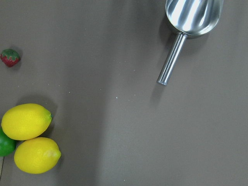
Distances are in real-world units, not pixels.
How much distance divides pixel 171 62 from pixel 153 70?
59mm

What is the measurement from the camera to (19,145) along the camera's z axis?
339 millimetres

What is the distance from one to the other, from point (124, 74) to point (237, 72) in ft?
0.733

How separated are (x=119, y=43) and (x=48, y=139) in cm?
23.2

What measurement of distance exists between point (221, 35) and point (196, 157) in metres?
0.250

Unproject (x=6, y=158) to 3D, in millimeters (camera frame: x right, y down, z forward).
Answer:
(-253, 141, 382)

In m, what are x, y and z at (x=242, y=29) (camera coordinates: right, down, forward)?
(0.228, -0.122, 0.345)

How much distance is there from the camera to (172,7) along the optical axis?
31.2 cm

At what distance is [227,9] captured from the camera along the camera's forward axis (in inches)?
13.51

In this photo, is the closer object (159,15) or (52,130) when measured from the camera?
(159,15)

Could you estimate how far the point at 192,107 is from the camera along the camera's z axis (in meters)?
0.360

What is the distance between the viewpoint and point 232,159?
366 millimetres

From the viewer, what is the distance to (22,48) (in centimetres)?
36.3

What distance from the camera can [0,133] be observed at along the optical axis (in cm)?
33.9

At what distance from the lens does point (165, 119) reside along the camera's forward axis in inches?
14.33

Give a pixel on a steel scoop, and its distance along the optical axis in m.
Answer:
(192,15), 0.326 m
